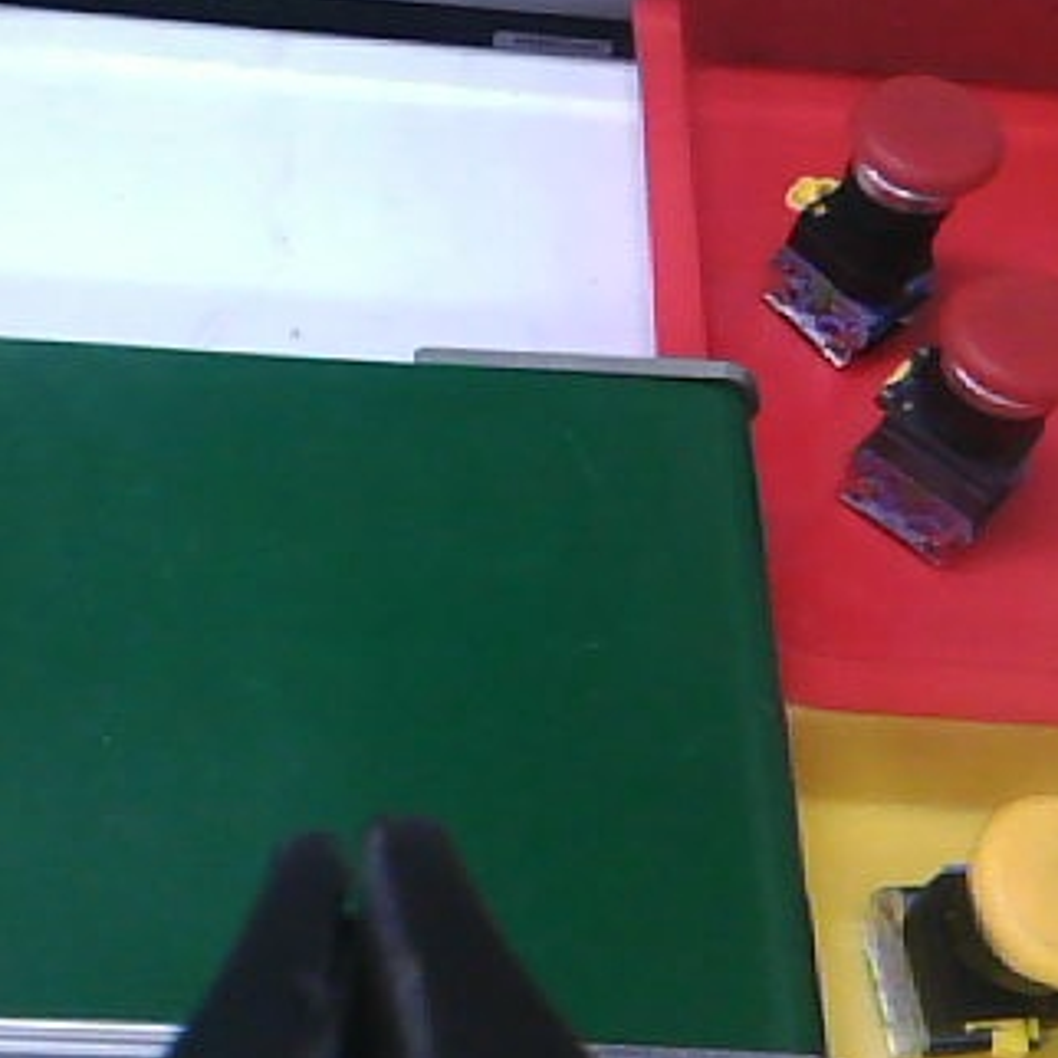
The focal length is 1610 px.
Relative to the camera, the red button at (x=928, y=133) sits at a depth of 39.6 cm.
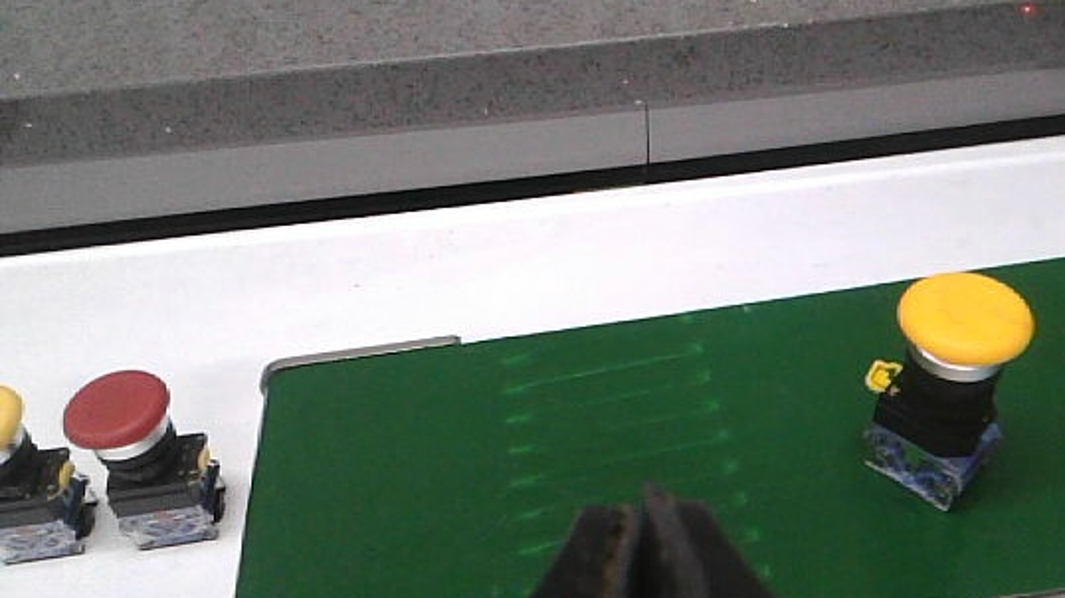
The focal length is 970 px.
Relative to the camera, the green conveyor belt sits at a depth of 34.9 cm.
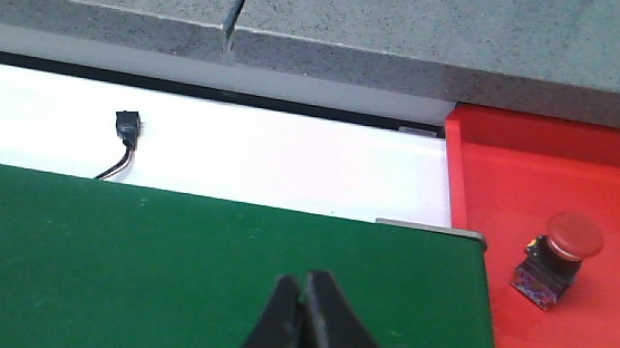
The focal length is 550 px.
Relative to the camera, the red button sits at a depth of 38.2 cm.
